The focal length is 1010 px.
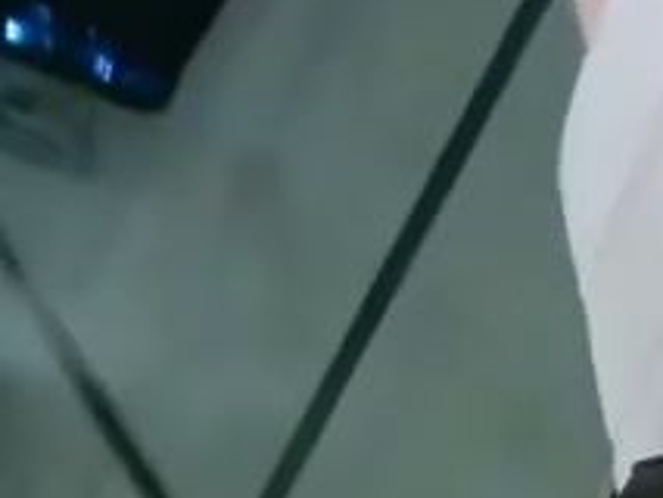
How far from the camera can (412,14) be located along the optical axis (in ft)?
6.850

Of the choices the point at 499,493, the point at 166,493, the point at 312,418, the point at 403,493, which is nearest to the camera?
the point at 499,493

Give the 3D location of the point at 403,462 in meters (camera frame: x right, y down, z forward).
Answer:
(0.123, 0.364, 1.732)

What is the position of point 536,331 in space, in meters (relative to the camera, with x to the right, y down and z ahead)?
(0.324, 0.130, 1.581)

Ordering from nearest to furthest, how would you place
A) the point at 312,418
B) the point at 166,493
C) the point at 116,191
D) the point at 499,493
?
the point at 499,493, the point at 312,418, the point at 166,493, the point at 116,191

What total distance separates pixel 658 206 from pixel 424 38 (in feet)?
6.452

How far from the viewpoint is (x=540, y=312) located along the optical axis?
1.589 metres

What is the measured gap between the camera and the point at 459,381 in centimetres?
168.3

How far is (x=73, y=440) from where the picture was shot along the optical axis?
2627mm

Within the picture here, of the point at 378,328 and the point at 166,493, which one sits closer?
the point at 378,328

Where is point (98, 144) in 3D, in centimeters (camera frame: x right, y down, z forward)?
(-59.4, -27.1, 300.5)

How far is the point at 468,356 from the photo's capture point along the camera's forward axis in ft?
5.533

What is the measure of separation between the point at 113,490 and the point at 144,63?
1.054m

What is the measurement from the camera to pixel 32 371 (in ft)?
9.502

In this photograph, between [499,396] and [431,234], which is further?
[431,234]

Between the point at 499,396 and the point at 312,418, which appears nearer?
the point at 499,396

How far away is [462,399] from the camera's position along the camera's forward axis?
166.4 centimetres

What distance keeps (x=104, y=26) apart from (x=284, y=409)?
3.799 ft

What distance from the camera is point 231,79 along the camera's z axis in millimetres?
2566

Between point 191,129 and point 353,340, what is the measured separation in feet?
3.018

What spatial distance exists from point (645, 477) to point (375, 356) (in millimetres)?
1788

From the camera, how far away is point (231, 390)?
217.5 cm

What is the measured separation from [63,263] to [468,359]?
5.137 feet
